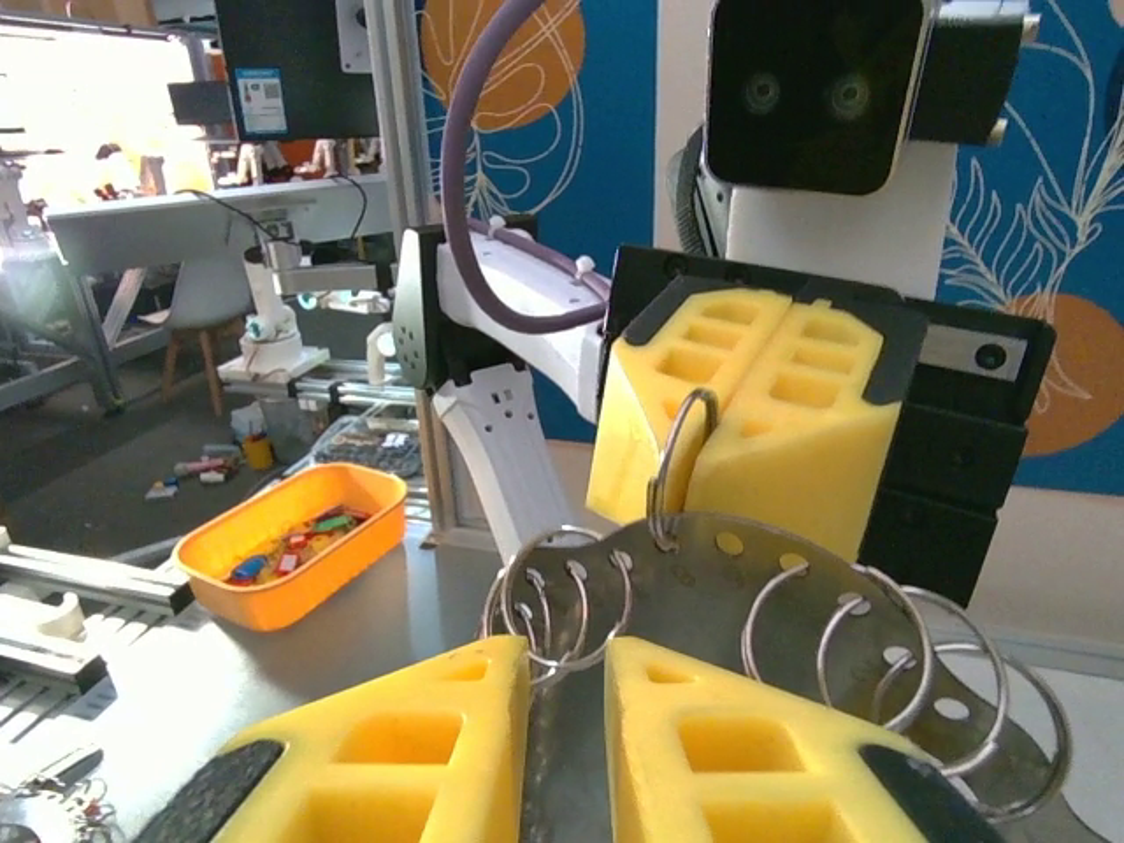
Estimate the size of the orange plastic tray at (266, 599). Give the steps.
True span ≈ 24.8 cm
Edges: (199, 604), (402, 482)
Span in pixels = √((402 - 199)² + (604 - 482)²) = 237 px
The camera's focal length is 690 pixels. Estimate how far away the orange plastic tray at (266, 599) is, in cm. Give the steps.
Distance from the camera = focal length × true span / span in pixels = 690 × 24.8 / 237 = 72.2 cm
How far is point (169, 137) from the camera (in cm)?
382.2
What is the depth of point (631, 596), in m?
0.102
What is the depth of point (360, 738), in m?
0.069
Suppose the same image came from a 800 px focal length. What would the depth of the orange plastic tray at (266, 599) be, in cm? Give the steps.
Distance from the camera = focal length × true span / span in pixels = 800 × 24.8 / 237 = 83.7 cm
